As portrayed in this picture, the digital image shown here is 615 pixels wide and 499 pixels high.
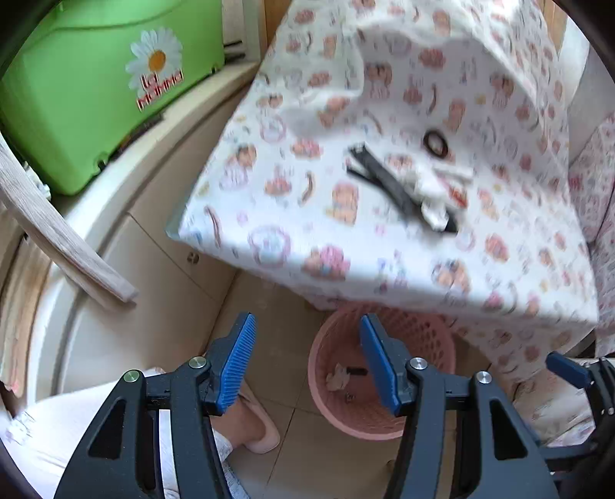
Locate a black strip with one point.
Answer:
(388, 184)

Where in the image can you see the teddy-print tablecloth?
[384, 245]

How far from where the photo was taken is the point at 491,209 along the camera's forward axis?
0.19 meters

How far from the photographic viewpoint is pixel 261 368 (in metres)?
0.50

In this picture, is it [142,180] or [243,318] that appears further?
[142,180]

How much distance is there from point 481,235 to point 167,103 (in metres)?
0.44

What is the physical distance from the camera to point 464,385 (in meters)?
0.06

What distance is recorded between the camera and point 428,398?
56mm

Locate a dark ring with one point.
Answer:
[436,142]

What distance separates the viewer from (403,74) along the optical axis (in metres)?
0.20

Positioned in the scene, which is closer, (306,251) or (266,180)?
(306,251)

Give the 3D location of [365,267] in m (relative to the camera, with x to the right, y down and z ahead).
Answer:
(0.042, 0.008, 0.161)

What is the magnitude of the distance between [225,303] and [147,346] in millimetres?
299

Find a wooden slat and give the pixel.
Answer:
(65,238)

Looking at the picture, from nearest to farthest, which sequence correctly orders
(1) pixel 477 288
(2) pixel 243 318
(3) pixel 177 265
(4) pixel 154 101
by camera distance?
(2) pixel 243 318
(1) pixel 477 288
(4) pixel 154 101
(3) pixel 177 265

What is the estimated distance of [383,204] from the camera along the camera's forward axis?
0.19 m

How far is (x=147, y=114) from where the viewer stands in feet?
0.75

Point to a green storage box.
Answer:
[88, 96]

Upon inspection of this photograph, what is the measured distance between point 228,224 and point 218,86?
0.29 meters

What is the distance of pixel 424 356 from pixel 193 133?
0.54m

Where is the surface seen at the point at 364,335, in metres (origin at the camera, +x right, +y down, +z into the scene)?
(0.027, 0.037, 0.103)

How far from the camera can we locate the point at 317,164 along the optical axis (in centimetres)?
21.3
